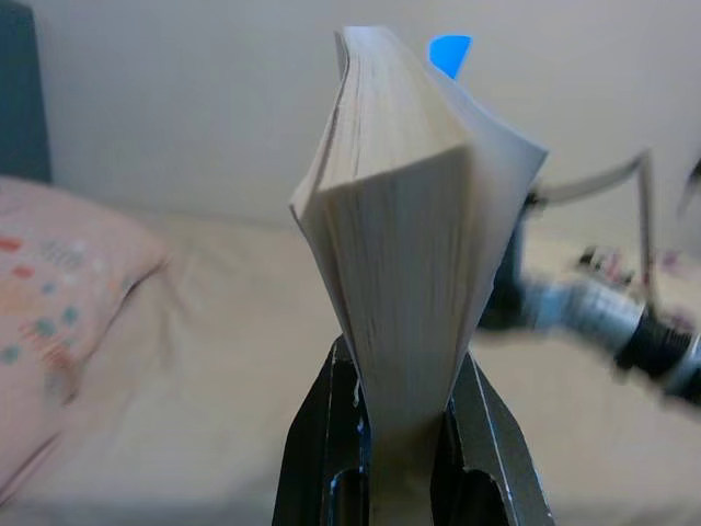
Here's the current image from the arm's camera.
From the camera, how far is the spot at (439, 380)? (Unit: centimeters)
It's 6.7 centimeters away.
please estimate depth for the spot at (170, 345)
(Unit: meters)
I'd say 0.694 meters.
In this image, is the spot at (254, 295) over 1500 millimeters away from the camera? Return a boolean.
false
